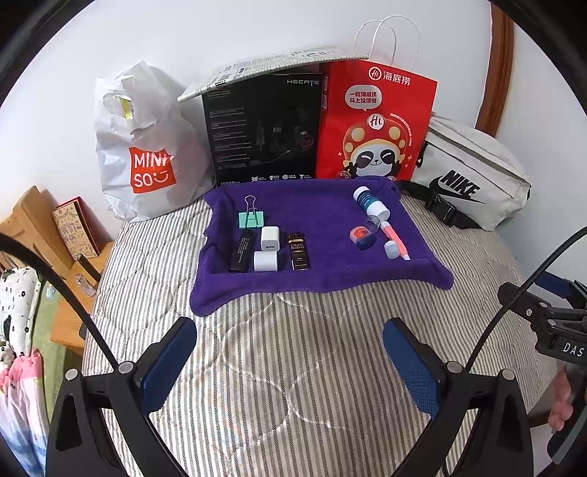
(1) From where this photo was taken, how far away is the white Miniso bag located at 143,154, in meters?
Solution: 0.286 meters
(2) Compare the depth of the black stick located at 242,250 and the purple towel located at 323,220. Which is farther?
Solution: The purple towel
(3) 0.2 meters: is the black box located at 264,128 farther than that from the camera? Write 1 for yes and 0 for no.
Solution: 1
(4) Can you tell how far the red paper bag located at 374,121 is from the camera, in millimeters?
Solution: 352 millimeters
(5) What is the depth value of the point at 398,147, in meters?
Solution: 0.391 meters
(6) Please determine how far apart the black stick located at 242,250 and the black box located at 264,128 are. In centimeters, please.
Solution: 22.7 centimeters
